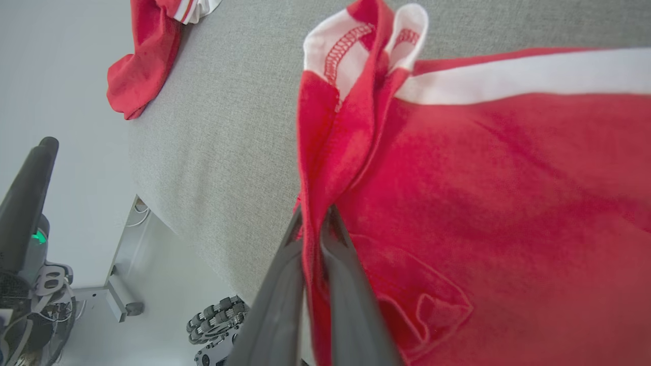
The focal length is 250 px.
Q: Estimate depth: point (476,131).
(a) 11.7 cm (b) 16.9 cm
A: a
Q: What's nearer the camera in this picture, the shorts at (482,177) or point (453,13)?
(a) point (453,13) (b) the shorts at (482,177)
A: b
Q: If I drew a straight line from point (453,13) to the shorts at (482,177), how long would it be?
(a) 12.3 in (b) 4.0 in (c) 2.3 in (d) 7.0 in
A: b
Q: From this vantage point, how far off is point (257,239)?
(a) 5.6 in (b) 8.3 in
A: b
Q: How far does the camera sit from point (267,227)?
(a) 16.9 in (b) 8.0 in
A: b
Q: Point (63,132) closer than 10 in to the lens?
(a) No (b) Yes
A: a
